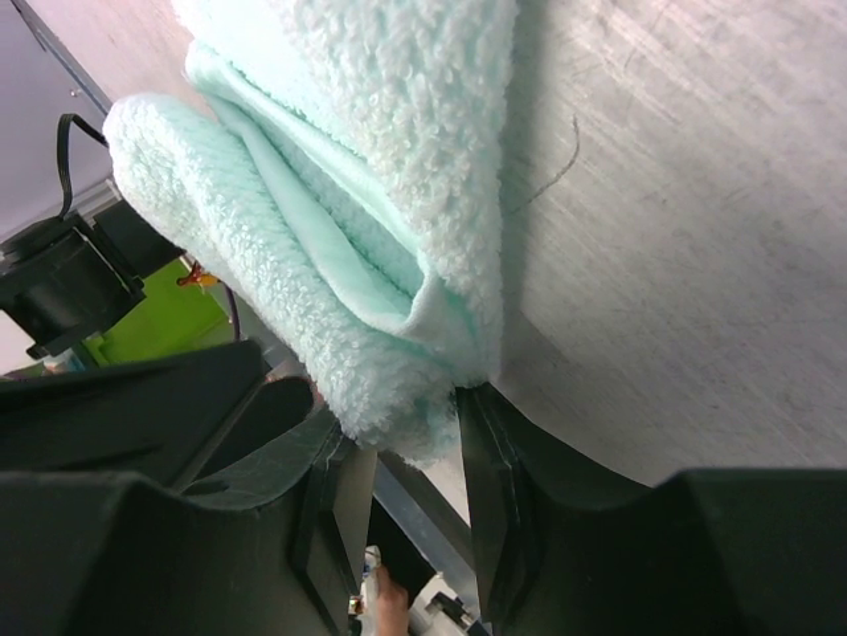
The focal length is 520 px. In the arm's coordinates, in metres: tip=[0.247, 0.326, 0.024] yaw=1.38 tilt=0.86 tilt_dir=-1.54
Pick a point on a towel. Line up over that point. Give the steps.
Towel: pixel (336, 191)
Where the gripper would land: (456, 344)
Gap right in the picture ≈ -0.030 m
Gap up in the picture ≈ 0.050 m
Picture right, in the arm's axes = (cos(yaw), sin(yaw)) = (cos(1.38), sin(1.38)) = (0.190, 0.982)
Picture up, in the arm's axes = (-sin(yaw), cos(yaw)) = (-0.982, 0.190)
Move = gap right * picture right + gap up * picture up = -0.030 * (0.190, 0.982) + 0.050 * (-0.982, 0.190) = (-0.055, -0.020) m
New position = tip + move = (0.247, 0.326) + (-0.055, -0.020) = (0.192, 0.306) m
Distance to move = sqrt((-0.055)^2 + (-0.020)^2) = 0.059 m
Lined up already (within 0.02 m)? 0.059 >= 0.02, so no
